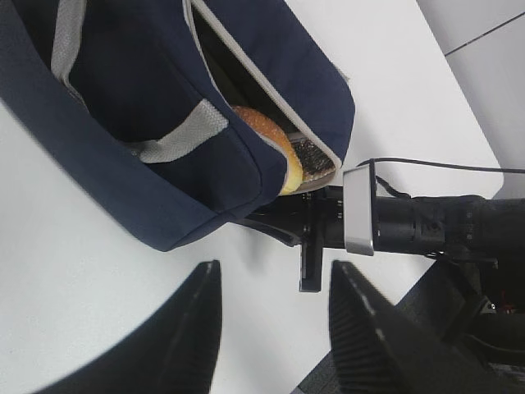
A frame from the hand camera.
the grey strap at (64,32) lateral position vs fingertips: Left 12.6 centimeters.
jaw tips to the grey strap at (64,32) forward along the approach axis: 16.7 centimeters.
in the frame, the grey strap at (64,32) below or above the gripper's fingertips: Above.
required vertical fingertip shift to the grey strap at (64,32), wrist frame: Up 7.3 centimeters.
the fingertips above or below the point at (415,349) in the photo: Above.
